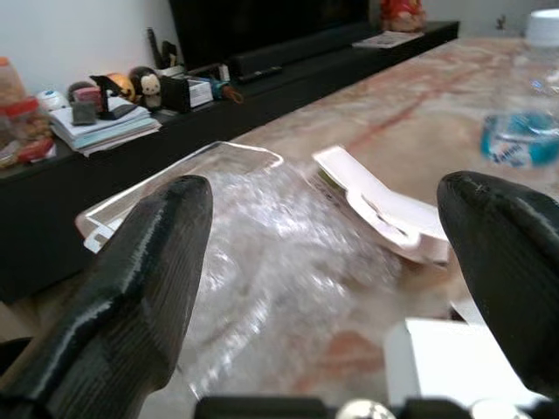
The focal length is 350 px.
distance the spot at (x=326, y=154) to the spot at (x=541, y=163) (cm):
14
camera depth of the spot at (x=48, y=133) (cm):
102
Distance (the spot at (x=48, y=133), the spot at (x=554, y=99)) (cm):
117
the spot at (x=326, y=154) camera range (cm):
26
